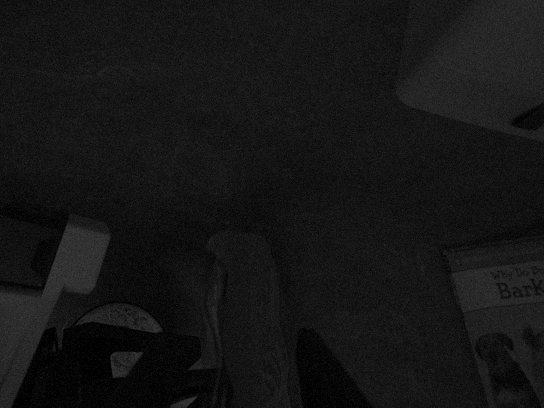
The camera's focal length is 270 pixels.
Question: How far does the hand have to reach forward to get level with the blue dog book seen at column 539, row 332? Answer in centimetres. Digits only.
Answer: 13.6

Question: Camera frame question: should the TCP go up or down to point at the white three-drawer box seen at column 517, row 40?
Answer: up

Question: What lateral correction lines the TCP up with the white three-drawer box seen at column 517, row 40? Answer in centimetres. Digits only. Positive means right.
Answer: +25.4

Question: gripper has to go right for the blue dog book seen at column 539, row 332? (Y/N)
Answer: Y.

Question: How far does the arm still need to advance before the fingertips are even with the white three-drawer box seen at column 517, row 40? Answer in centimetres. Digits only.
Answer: 21.2

